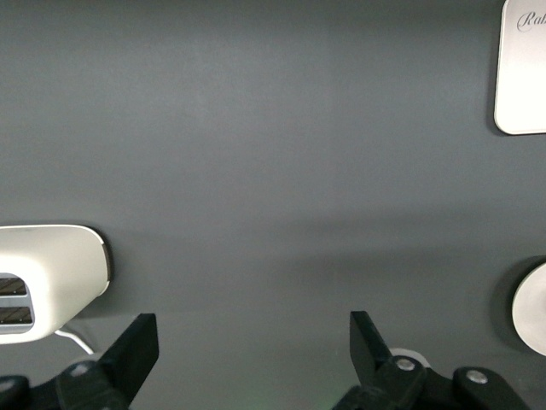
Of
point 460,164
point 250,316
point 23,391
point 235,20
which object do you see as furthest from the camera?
point 250,316

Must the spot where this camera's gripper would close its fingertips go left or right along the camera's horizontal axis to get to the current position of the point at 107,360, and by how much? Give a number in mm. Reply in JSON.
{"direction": "left", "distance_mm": 49}

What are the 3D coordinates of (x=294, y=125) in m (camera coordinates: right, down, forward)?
(0.031, -0.135, 0.543)

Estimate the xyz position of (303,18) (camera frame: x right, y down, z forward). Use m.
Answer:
(0.043, -0.295, 0.509)

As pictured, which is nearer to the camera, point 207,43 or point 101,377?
point 101,377

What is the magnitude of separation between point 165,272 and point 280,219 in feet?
0.75

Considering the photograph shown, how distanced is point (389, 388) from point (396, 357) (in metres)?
0.02

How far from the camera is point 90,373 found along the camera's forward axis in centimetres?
10.5

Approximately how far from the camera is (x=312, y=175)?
56.0 centimetres

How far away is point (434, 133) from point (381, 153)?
3.63 inches

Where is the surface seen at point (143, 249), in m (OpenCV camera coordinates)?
(-0.235, 0.073, 0.587)

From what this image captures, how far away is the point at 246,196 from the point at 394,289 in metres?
0.32

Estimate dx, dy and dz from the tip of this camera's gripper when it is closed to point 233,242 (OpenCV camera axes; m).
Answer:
(-0.064, -0.003, 0.420)

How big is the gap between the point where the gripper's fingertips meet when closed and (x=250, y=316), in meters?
0.47

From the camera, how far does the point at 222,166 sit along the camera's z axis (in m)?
0.56

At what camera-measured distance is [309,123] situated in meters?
0.54

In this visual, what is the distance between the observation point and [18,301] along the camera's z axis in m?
0.44

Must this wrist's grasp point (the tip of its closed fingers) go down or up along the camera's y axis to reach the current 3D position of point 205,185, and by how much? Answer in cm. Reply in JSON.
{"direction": "up", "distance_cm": 10.1}

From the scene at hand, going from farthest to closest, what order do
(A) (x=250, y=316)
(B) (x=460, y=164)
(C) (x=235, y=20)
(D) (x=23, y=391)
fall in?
(A) (x=250, y=316) > (B) (x=460, y=164) > (C) (x=235, y=20) > (D) (x=23, y=391)

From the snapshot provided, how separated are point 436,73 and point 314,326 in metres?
0.48

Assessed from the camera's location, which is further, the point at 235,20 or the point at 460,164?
the point at 460,164

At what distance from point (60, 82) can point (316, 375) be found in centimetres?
68.5

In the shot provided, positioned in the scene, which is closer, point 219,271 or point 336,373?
point 219,271

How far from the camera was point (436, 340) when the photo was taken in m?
0.62

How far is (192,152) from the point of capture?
0.55m

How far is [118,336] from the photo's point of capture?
0.62 metres

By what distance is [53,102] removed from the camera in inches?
21.07
